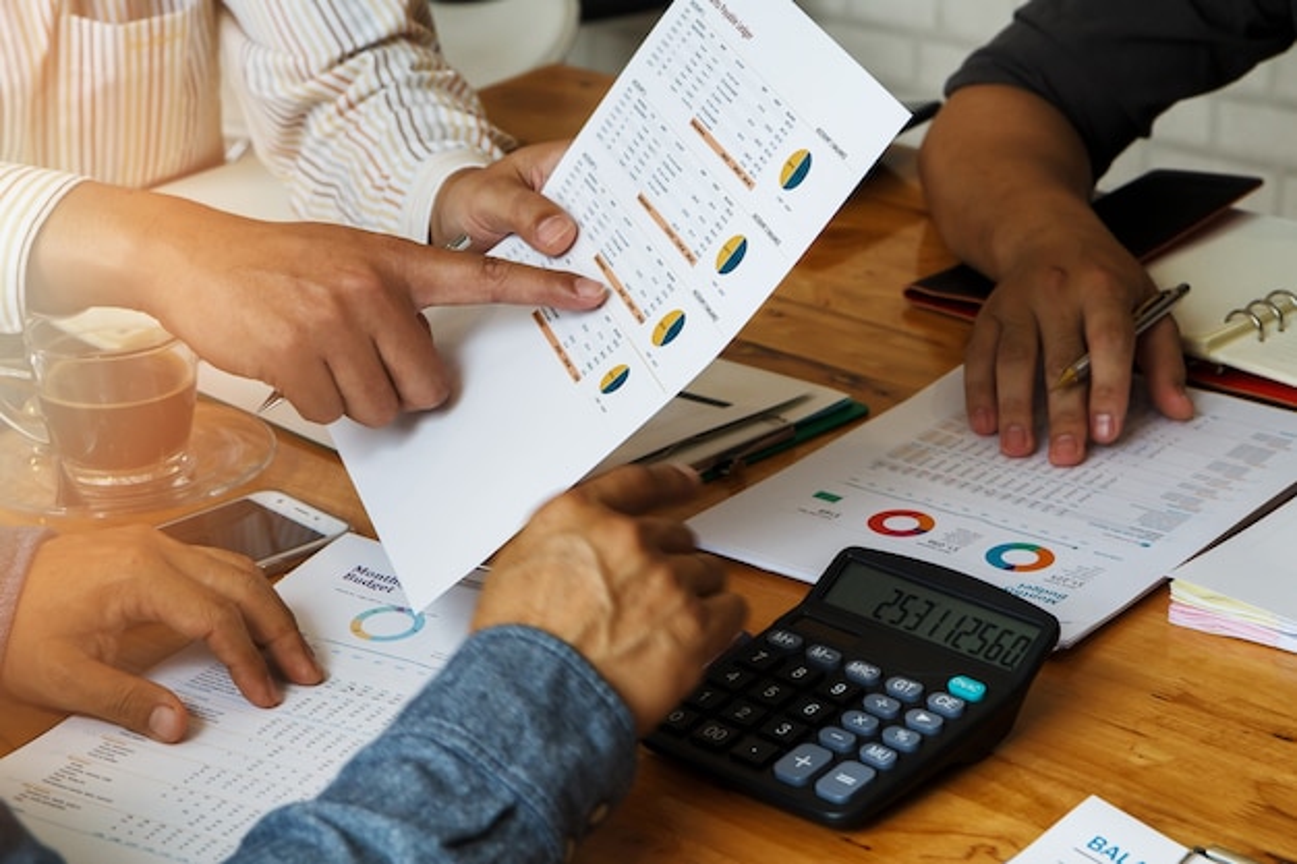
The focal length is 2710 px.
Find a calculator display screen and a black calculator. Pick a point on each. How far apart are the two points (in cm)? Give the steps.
Calculator display screen: at (933, 616), depth ≈ 112.1 cm
Black calculator: at (865, 688), depth ≈ 108.2 cm
Difference across the image ≈ 4.1 cm
Depth difference = 112.1 - 108.2 = 3.9 cm
Distance = √(difference across the image² + depth difference²) = √(4.1² + 3.9²) = 5.7 cm
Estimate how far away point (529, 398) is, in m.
1.193
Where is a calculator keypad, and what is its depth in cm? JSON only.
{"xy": [817, 715], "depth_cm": 106.8}
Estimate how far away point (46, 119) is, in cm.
161.3
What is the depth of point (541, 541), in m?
1.047
